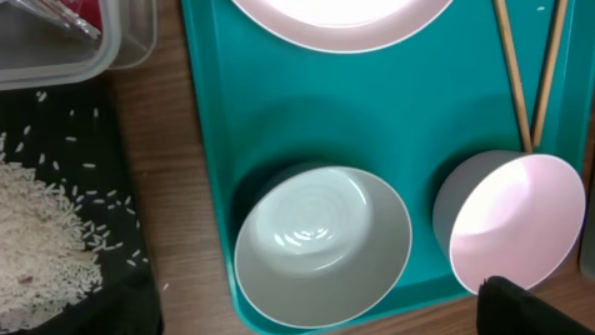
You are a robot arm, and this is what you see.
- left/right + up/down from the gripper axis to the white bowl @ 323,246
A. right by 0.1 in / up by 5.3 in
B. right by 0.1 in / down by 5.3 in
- B.
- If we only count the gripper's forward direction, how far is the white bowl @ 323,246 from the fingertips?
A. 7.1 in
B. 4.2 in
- A.
